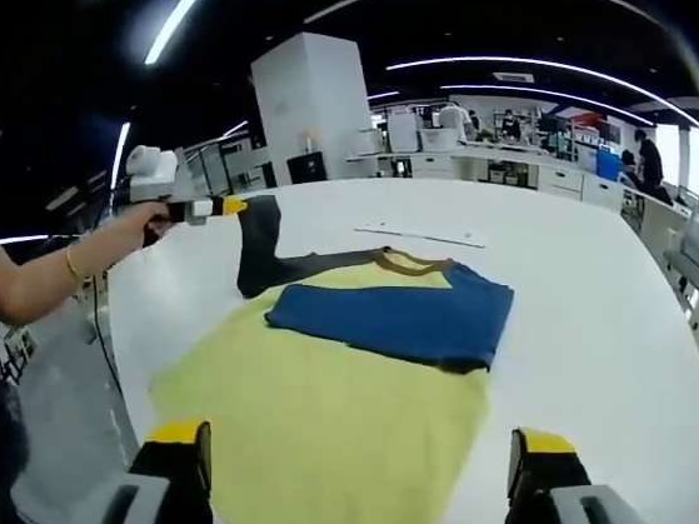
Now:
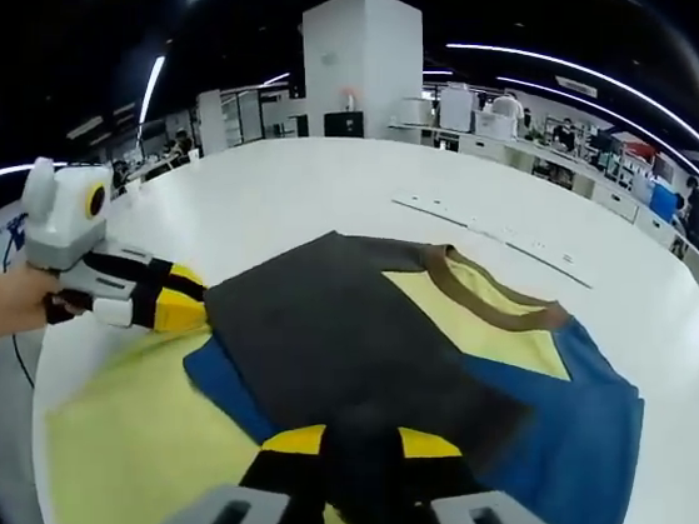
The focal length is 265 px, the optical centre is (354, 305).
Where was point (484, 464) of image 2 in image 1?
[403, 318]
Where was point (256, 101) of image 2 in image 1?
[218, 154]
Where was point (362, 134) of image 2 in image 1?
[324, 172]
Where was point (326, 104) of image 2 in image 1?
[287, 149]
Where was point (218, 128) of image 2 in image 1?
[187, 185]
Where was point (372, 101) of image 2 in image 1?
[327, 139]
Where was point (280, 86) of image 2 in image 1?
[239, 136]
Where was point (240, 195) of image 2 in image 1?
hidden
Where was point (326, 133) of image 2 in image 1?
[292, 177]
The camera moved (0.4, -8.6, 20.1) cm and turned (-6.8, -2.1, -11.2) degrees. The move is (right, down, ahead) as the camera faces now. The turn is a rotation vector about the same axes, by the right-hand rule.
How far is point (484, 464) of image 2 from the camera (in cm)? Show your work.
In image 1: (403, 318)
Lens distortion: too large to triangulate
Estimated depth ≈ 10.0 cm
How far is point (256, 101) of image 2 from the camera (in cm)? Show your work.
In image 1: (218, 154)
Lens distortion: too large to triangulate
Estimated depth ≈ 435.3 cm
